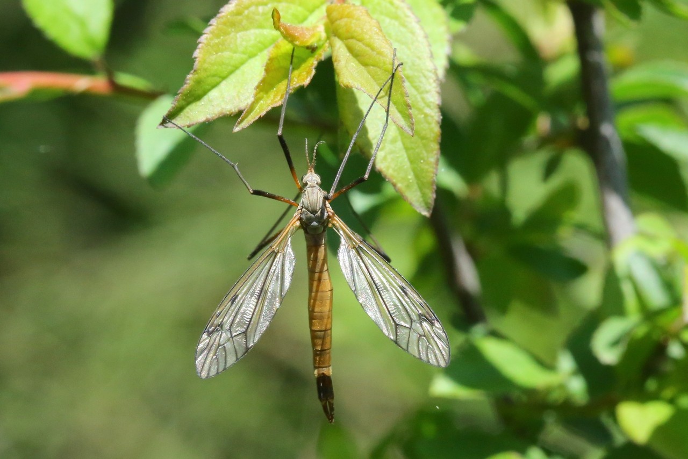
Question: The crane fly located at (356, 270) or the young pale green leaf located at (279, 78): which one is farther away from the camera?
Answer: the crane fly

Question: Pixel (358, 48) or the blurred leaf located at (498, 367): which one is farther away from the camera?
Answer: the blurred leaf located at (498, 367)

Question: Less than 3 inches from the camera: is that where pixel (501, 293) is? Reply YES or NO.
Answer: NO

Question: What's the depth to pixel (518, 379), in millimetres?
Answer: 131 millimetres

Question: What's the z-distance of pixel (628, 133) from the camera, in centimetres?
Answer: 15.3 centimetres

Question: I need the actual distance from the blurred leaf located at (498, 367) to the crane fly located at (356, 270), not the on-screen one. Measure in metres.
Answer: 0.026 metres

